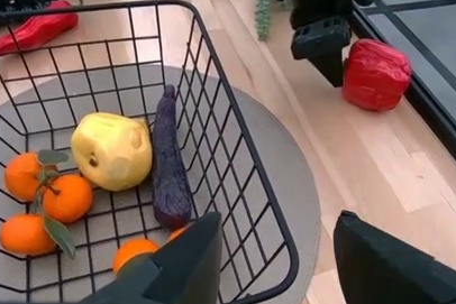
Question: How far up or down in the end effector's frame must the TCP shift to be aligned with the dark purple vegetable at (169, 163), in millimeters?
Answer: 55 down

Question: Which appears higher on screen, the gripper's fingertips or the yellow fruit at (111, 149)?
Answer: the yellow fruit at (111, 149)

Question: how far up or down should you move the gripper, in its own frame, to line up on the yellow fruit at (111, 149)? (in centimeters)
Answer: 3.6 down

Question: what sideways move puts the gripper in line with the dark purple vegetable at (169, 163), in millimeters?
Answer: 81 to the left

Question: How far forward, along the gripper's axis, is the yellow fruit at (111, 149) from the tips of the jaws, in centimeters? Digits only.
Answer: 20.4

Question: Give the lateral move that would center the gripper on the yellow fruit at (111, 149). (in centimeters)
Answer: 12.6 to the left

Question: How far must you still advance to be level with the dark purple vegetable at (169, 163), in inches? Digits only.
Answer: 8.7

